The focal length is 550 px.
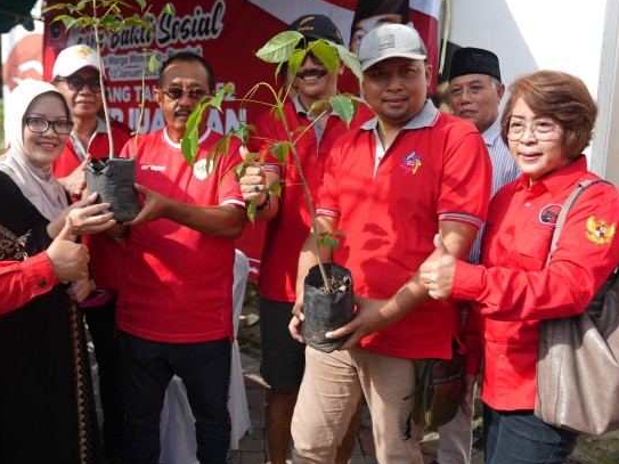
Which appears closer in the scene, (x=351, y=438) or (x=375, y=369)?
(x=375, y=369)

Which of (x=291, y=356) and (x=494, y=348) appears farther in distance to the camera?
(x=291, y=356)

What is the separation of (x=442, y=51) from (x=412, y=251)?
2144 millimetres

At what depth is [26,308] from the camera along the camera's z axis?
1946mm

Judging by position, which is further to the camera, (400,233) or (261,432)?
(261,432)

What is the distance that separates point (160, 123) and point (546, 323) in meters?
4.44

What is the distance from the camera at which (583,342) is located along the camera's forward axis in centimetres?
173

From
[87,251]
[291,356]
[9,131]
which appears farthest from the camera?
[291,356]

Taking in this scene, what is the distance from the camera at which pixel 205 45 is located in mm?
4898

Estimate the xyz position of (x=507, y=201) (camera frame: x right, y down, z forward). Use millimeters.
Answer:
(703, -110, 2020)

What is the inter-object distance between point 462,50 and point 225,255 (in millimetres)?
1748

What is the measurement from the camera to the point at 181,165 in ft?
7.62

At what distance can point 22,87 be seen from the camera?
2054 mm

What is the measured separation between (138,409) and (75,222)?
1040 millimetres

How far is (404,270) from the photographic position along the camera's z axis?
6.51ft

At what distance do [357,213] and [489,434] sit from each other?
93 cm

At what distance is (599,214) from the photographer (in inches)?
67.3

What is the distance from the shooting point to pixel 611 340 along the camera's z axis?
67.5 inches

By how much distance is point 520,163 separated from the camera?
1.88 m

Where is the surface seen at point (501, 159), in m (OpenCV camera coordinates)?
(0.93, -0.36, 2.78)

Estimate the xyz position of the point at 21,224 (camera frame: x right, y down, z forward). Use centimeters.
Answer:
(-104, -3, 189)

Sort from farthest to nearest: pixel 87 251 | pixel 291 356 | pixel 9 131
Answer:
pixel 291 356 → pixel 9 131 → pixel 87 251

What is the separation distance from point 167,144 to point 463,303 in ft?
4.77
